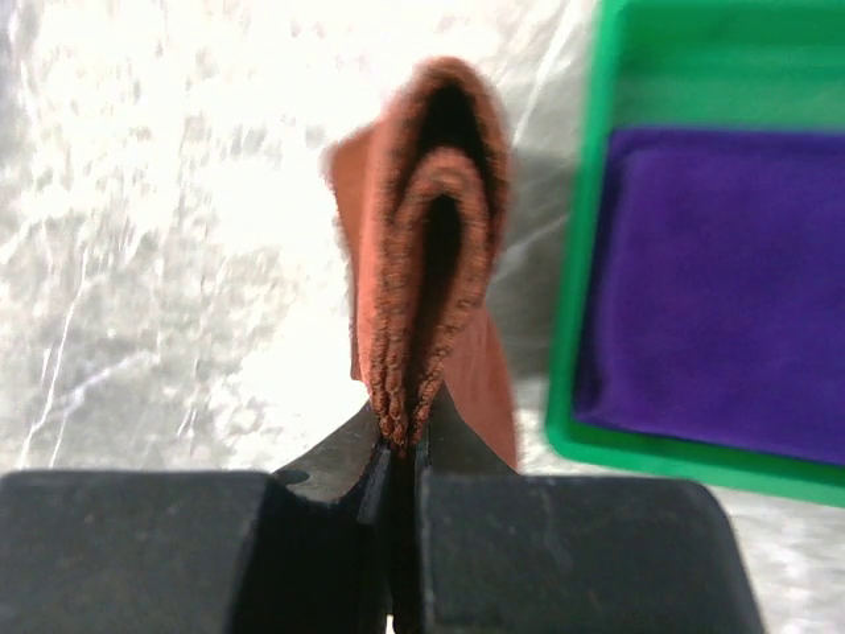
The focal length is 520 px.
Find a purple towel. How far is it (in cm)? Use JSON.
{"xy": [714, 337], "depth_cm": 26.3}
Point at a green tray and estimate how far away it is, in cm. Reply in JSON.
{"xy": [746, 65], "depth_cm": 28.9}
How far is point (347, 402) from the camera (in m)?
0.379
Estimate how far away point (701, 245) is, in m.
0.258
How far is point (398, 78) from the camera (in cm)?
33.8
